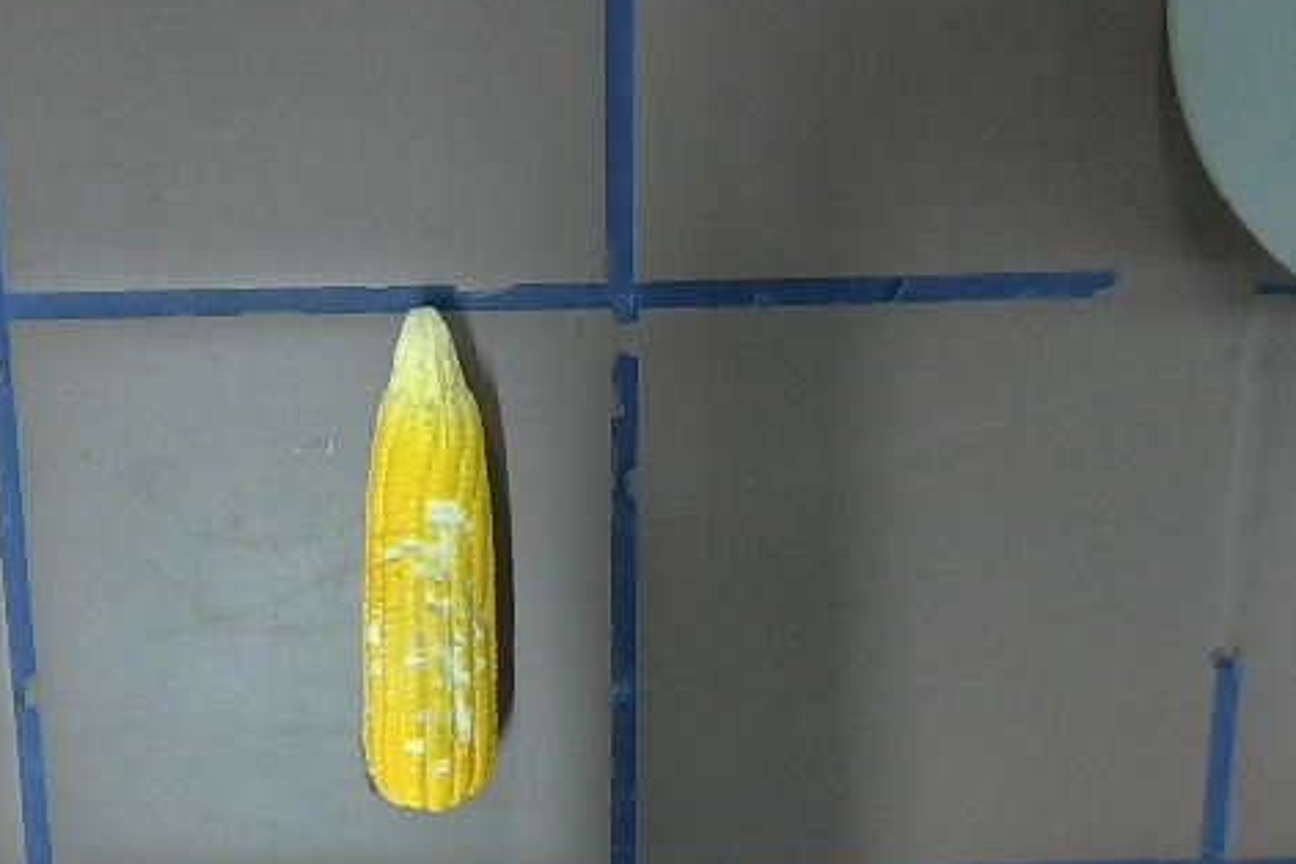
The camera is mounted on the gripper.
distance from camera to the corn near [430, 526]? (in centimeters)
45.3 cm
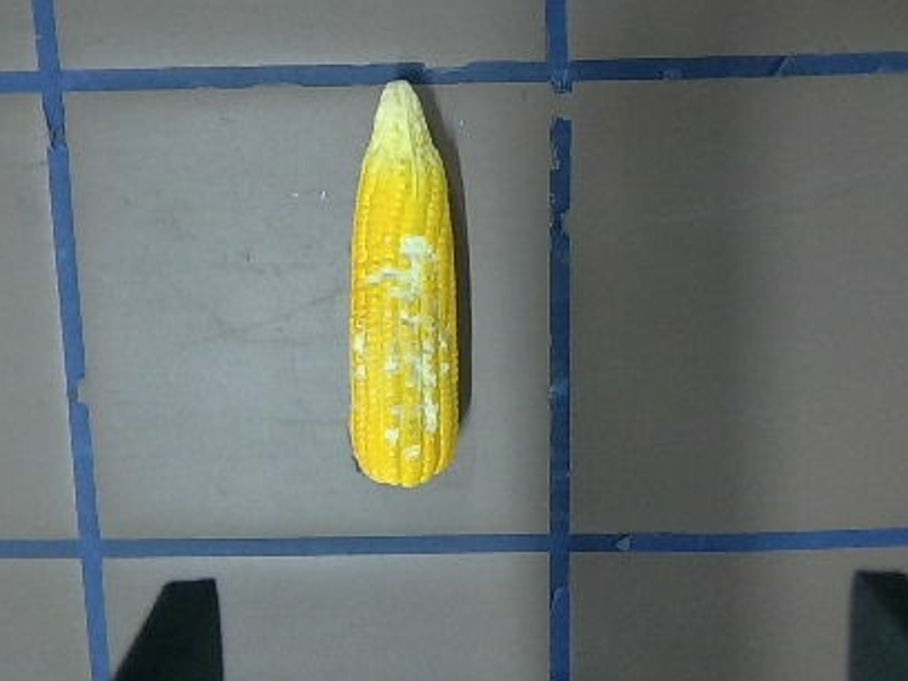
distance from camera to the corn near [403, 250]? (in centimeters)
45.5 cm
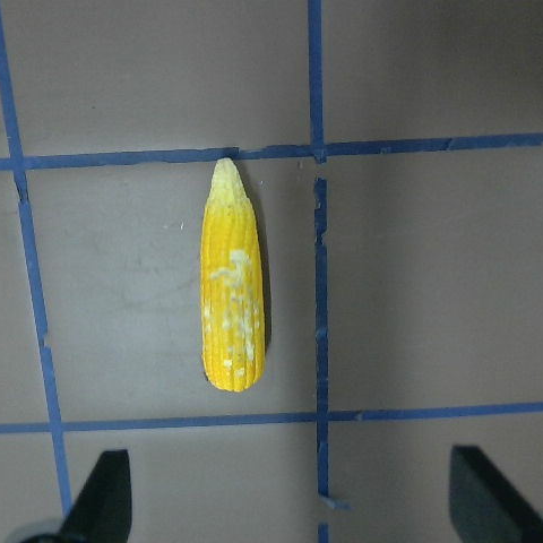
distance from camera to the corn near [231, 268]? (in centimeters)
39.4 cm
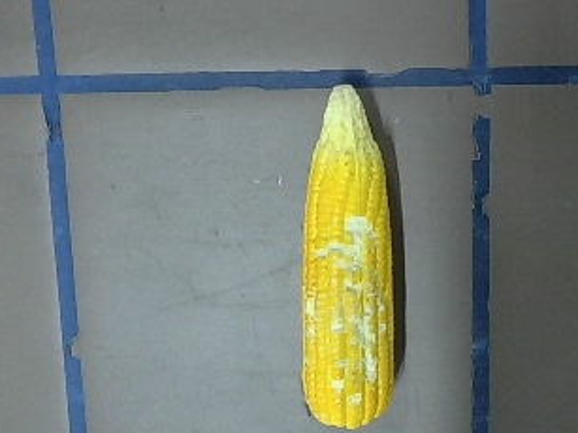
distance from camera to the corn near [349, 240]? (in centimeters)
45.4 cm
